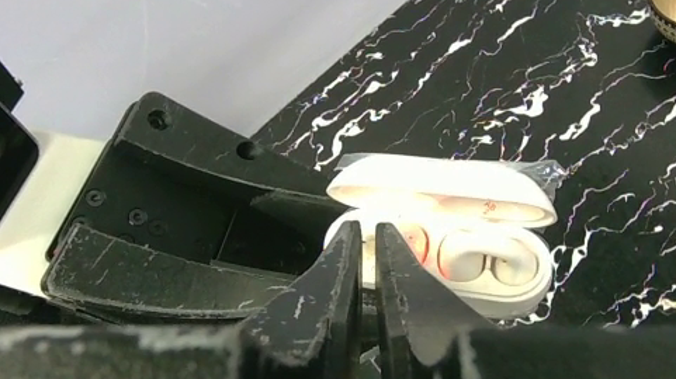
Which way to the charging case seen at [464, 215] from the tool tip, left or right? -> right
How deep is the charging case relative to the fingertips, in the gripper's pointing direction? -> approximately 8 millimetres
